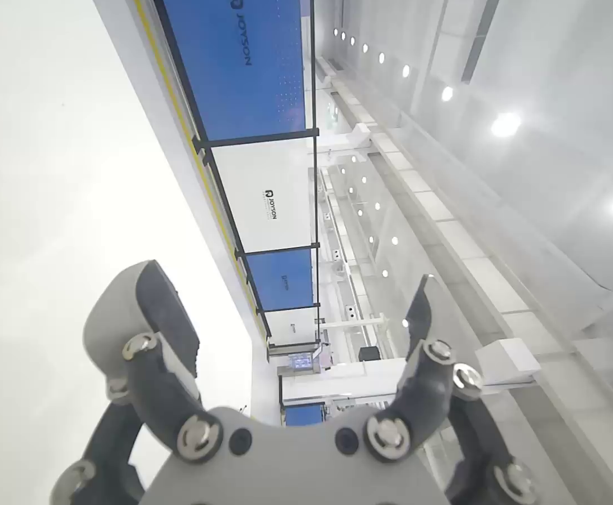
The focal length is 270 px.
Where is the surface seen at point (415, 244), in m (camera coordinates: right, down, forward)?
(2.368, -0.167, 5.582)

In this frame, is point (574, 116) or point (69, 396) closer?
point (69, 396)

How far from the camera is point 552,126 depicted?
321.8 centimetres

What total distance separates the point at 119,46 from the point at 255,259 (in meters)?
2.10

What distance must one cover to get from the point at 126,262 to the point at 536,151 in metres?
4.70

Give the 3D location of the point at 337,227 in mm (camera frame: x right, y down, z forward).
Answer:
(905, -733, 7441)

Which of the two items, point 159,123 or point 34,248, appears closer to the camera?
point 34,248

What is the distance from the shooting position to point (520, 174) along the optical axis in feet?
12.16

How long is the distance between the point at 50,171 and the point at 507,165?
16.397ft

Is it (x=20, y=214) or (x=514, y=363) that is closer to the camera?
(x=20, y=214)

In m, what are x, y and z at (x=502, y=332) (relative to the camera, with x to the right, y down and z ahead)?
(3.028, 1.235, 3.974)

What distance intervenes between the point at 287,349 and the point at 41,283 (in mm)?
4296

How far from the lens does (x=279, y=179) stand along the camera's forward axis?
7.678ft

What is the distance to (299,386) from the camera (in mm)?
4132

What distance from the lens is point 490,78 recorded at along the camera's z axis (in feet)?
12.92

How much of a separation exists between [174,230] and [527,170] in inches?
183.54

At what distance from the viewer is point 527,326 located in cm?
371.0

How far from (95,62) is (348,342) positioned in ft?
19.78

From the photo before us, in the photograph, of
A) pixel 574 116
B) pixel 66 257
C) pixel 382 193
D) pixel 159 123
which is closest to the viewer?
pixel 66 257

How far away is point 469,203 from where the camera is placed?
4.59 m

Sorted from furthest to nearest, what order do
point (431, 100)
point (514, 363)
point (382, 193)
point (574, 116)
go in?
1. point (382, 193)
2. point (431, 100)
3. point (514, 363)
4. point (574, 116)

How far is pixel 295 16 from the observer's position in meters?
1.77

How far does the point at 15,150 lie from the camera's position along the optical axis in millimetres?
190
